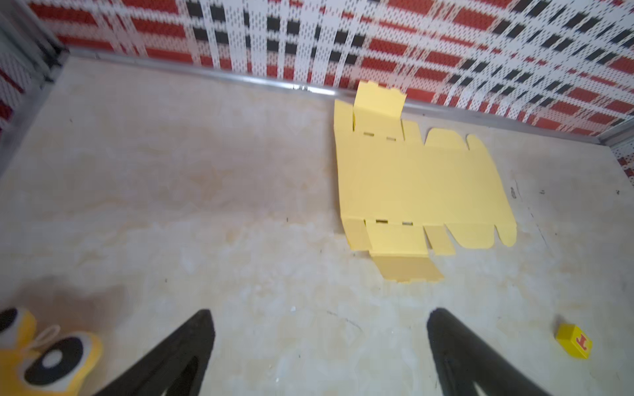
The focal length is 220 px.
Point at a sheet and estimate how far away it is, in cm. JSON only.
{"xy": [418, 185], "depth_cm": 37.5}
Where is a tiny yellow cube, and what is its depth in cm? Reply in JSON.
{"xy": [574, 340], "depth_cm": 30.9}
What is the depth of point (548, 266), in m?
0.371
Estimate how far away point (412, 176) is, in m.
0.379
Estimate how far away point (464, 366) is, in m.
0.073
